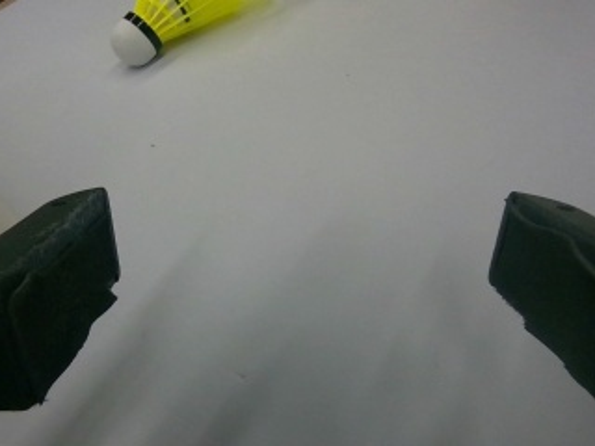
Pixel (x=212, y=285) sits 14.3 cm from the camera.
Pixel (x=253, y=41) sits 24.8 cm from the camera.
Pixel (x=569, y=270) sits 7.1 cm from the camera.
Pixel (x=566, y=123) sits 16.8 cm from the camera.
Pixel (x=188, y=23) sits 24.5 cm from the camera.
